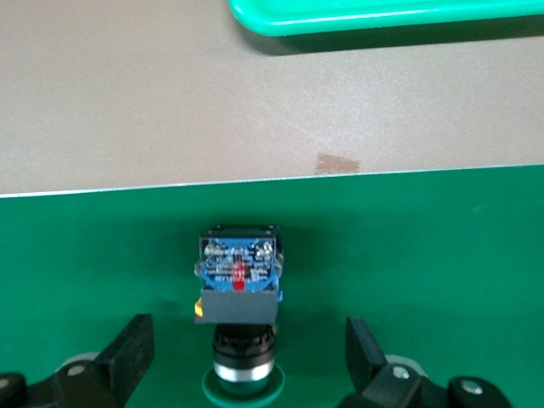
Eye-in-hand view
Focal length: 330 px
Say how far the tool tip is from the shallow green plastic tray at (269, 17).
17.9 centimeters

